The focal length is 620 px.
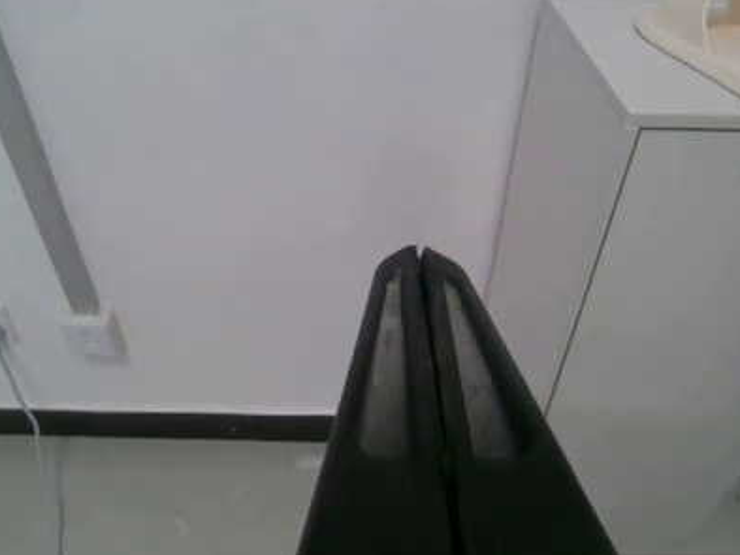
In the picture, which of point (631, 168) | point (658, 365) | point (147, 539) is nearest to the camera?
point (631, 168)

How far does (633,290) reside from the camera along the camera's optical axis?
17.66 inches

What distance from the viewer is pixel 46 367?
0.846 m

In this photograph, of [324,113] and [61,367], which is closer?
[324,113]

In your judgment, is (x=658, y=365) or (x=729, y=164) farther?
(x=658, y=365)

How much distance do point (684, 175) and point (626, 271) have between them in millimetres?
80

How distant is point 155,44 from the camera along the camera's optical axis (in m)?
0.585

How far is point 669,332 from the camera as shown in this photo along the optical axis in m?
0.481

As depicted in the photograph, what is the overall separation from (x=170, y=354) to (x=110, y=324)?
0.307ft

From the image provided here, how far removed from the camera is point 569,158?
476 mm

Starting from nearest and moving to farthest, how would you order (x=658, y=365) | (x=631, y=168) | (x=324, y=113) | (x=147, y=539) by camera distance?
(x=631, y=168)
(x=658, y=365)
(x=324, y=113)
(x=147, y=539)

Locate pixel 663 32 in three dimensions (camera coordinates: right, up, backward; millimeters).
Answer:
(208, 174, -436)

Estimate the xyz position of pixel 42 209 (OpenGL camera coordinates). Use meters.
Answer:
(-0.364, 0.075, -0.673)

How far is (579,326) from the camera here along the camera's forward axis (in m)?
0.470

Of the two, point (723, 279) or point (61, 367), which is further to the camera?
point (61, 367)

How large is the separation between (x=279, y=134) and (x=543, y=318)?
0.326m

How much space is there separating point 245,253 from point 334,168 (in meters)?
0.155

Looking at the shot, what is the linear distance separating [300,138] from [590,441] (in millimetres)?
420

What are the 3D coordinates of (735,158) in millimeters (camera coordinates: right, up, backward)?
(228, 74, -383)

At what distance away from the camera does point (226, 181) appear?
0.673 metres

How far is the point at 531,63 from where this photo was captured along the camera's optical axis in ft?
1.899

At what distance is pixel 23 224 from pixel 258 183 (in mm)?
281

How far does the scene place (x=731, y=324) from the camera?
47.7cm
